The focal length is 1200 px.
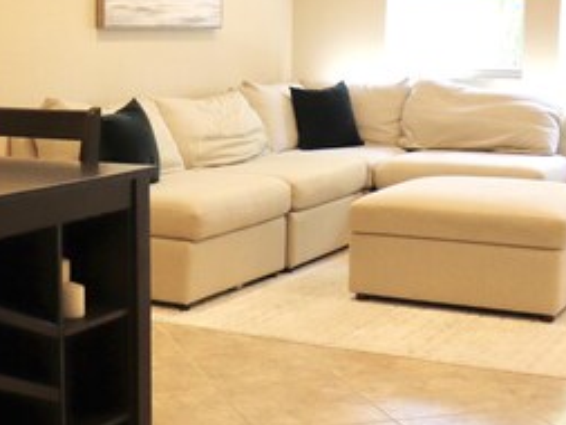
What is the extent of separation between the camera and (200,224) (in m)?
4.89

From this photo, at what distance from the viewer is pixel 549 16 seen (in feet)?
23.1

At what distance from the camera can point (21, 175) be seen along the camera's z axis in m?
2.51

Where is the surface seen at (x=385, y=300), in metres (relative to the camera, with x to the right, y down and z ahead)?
(0.43, 0.37, 5.18)

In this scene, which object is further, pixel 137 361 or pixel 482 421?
pixel 482 421

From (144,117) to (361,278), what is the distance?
3.87ft

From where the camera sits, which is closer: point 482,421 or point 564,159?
point 482,421

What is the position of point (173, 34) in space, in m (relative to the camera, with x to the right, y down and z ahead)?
(-0.59, -0.95, 6.39)

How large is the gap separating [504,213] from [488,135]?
1916 millimetres

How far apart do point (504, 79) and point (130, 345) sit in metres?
5.04

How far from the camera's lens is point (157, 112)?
5.82 metres

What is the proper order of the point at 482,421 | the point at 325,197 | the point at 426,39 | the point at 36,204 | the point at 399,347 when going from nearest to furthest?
1. the point at 36,204
2. the point at 482,421
3. the point at 399,347
4. the point at 325,197
5. the point at 426,39

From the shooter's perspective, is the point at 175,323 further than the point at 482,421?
Yes

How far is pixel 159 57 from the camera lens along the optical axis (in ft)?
20.6

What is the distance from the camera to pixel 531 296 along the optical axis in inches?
192

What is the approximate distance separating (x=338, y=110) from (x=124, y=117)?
2.15 metres

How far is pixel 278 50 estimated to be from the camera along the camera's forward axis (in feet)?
25.1

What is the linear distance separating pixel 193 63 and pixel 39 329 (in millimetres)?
4345

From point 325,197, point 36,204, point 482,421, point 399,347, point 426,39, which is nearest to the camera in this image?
point 36,204

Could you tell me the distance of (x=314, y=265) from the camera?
5.96 m

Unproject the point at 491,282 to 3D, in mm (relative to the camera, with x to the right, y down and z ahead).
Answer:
(823, 279, 4934)

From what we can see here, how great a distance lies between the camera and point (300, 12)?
776cm

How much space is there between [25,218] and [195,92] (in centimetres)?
438
